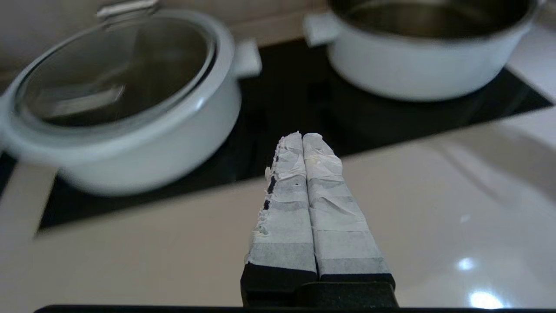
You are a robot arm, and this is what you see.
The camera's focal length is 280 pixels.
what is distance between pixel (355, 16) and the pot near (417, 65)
~25.2 cm

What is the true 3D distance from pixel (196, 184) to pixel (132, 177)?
~8.6 cm

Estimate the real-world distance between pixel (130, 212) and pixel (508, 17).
~67.0 cm

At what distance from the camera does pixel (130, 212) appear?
~39.5 cm

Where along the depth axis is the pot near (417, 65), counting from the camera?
~42.5 cm

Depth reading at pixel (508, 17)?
~46.6 cm

